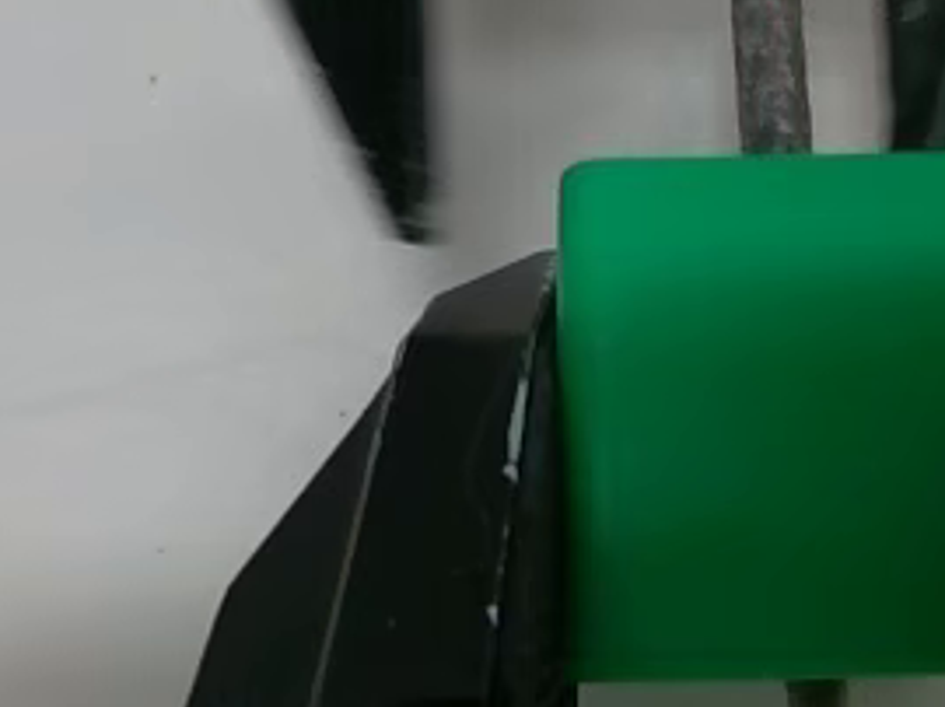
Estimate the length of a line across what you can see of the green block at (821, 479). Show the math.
Actual size ≈ 2.9 cm
Opposite edges: (810, 158), (828, 676)
Apparent size = sqrt((828 - 810)^2 + (676 - 158)^2) = 518 px
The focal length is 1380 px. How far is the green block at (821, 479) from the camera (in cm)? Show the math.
Distance from the camera = focal length * actual size / apparent size = 1380 * 2.9 / 518 = 7.7 cm
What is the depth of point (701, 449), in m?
0.075
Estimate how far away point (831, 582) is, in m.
0.073
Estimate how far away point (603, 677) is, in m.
0.072
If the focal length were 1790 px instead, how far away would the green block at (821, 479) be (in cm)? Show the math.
Distance from the camera = focal length * actual size / apparent size = 1790 * 2.9 / 518 = 10.0 cm
